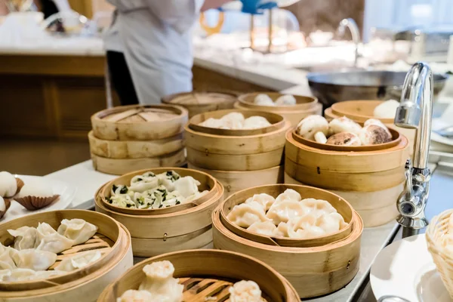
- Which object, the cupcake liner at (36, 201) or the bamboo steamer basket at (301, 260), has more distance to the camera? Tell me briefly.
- The farther one is the cupcake liner.
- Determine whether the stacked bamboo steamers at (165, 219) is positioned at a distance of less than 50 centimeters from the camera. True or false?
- False.
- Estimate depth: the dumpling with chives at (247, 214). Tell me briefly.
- It's 98.3 centimeters away.
